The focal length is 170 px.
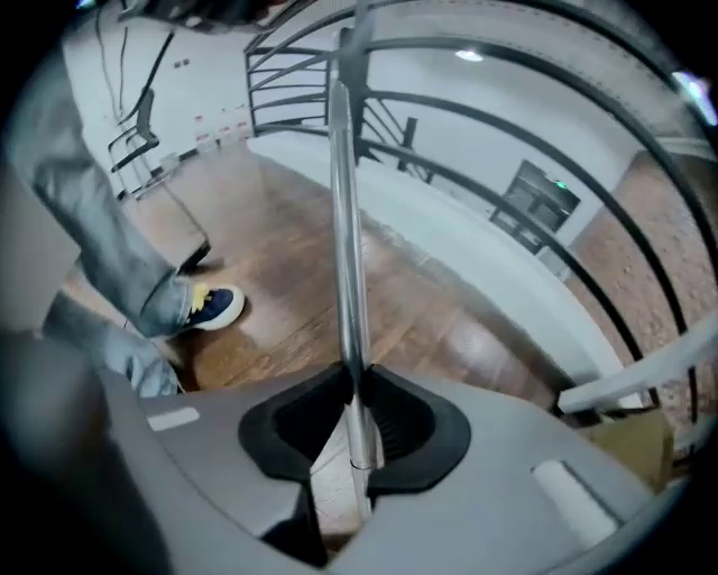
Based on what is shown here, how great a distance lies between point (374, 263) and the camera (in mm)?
481

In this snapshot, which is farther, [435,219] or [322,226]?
[322,226]

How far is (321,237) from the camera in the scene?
0.540 m

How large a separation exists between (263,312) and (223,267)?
0.243 metres

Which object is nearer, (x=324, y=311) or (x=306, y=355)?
(x=306, y=355)

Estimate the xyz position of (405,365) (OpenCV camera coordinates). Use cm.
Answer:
(9.6, 16.3, 31.9)

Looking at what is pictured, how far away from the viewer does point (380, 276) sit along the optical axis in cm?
45.2

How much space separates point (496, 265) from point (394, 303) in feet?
0.996

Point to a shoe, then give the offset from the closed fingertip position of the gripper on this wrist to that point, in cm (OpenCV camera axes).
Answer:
[212,306], offset (-34.5, -0.3, 22.7)

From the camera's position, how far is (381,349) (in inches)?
13.32

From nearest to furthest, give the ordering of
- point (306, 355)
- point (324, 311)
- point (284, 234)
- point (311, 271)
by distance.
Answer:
point (306, 355)
point (324, 311)
point (311, 271)
point (284, 234)

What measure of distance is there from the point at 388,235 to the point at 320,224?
0.249 metres

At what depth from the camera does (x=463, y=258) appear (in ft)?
1.461

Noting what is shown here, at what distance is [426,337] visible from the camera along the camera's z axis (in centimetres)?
35.6

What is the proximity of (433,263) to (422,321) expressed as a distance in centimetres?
21.1

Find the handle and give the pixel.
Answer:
(344, 203)

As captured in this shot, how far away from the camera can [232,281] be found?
0.423 m

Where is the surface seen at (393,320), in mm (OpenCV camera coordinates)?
(80, 81, 378)

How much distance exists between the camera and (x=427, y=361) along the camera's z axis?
1.067 feet
